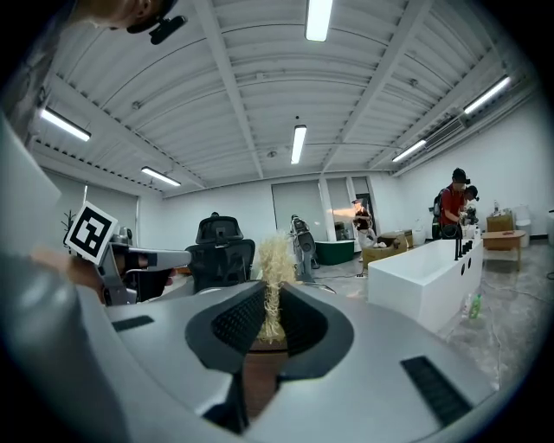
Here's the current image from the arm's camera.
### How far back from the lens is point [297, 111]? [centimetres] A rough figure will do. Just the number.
176

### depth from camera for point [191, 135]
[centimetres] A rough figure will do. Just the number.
189

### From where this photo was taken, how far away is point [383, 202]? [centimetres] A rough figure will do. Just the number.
372

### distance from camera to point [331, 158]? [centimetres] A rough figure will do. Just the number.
308

